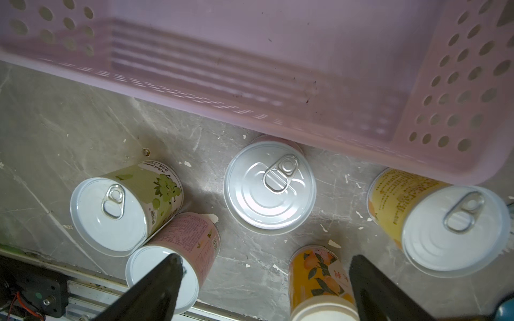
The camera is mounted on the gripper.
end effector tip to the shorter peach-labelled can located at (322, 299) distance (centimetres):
10
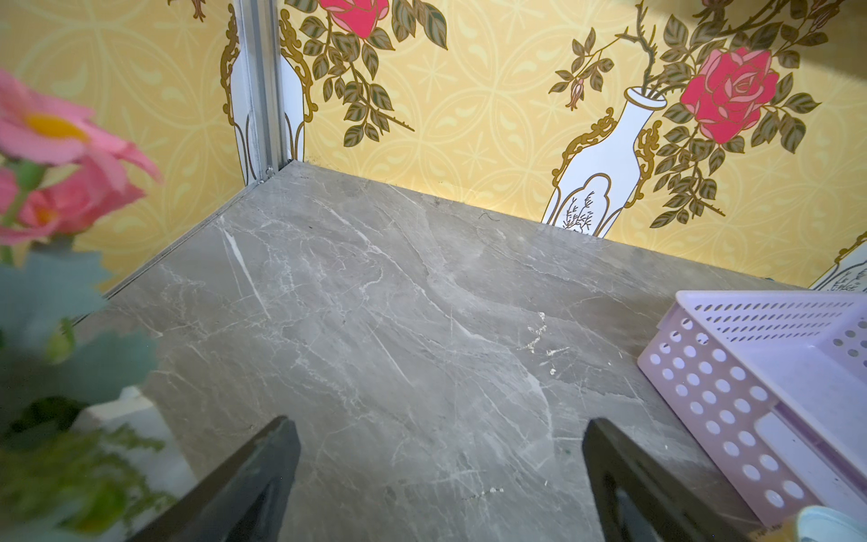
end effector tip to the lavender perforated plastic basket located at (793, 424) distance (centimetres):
26
